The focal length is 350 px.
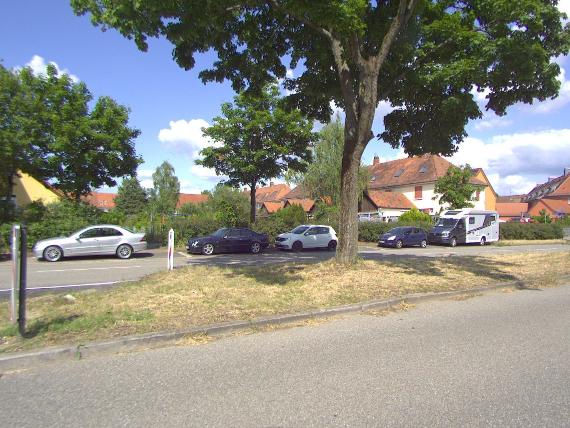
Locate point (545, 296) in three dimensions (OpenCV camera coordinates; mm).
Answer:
(5015, 1533, 6937)

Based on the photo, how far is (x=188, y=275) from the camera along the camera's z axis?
745 centimetres

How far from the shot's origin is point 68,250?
14254 mm

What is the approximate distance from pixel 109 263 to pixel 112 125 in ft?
25.9

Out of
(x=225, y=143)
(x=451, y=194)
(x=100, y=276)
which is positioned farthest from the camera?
(x=451, y=194)

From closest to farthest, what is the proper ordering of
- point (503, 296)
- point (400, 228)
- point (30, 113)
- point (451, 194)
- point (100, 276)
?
point (503, 296) < point (100, 276) < point (30, 113) < point (400, 228) < point (451, 194)

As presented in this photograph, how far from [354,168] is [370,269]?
98.1 inches

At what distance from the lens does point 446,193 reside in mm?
32533

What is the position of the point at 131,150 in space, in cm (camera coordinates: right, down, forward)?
(-868, -346, 1962)

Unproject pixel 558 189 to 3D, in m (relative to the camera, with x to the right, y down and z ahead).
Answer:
(47.55, -4.09, 62.77)

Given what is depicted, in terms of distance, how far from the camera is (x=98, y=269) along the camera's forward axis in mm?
10084

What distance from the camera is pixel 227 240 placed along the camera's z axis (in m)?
18.2

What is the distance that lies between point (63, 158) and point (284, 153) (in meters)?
12.5

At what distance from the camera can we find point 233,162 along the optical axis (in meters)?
21.6

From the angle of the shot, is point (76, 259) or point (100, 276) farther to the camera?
point (76, 259)

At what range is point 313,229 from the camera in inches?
844

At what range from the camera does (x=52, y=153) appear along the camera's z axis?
15.6m

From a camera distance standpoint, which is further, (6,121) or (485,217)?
(485,217)

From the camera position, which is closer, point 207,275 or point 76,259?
point 207,275

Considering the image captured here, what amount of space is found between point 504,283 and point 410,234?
1762cm

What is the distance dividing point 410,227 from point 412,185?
2050cm

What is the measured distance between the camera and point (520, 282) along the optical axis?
8587 millimetres

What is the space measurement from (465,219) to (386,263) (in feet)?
71.6
